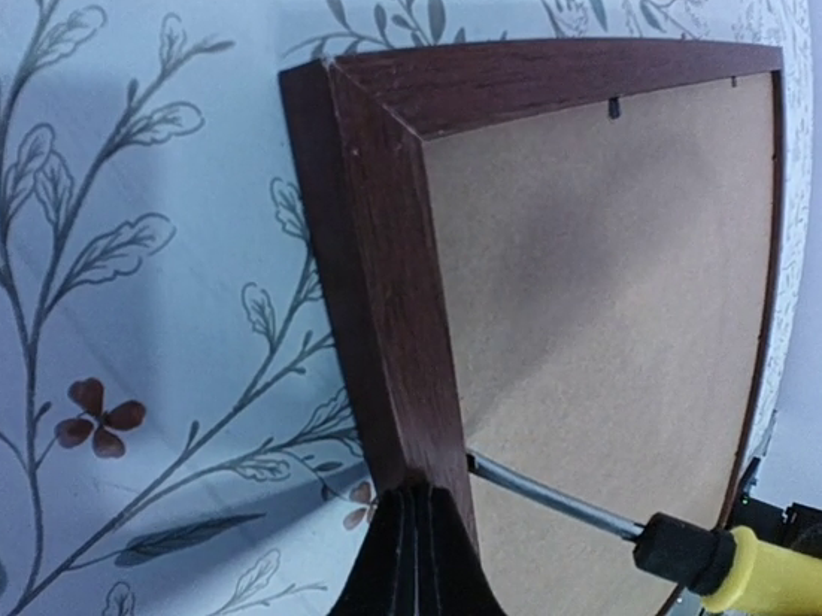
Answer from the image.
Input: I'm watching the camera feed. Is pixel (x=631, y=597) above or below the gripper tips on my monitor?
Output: In the image, pixel (x=631, y=597) is below the gripper tips.
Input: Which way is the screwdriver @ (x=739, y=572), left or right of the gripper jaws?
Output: Easy: right.
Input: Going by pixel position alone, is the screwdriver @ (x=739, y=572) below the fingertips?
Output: Yes.
